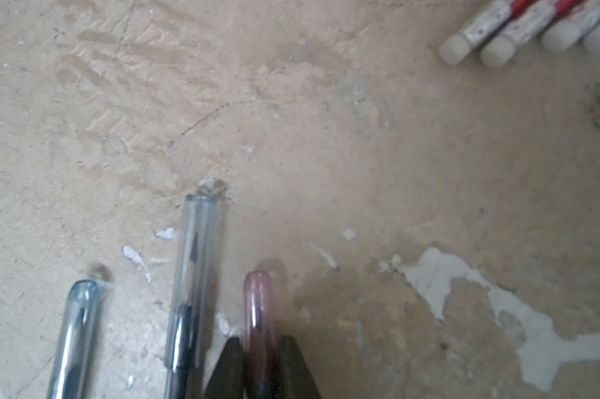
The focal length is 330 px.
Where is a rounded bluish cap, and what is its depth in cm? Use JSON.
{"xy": [77, 324], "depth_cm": 10.1}
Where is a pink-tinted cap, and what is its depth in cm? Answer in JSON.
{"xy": [256, 298], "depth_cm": 9.7}
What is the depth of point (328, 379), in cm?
9.6
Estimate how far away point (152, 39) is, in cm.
11.2
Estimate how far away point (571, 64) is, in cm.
9.5
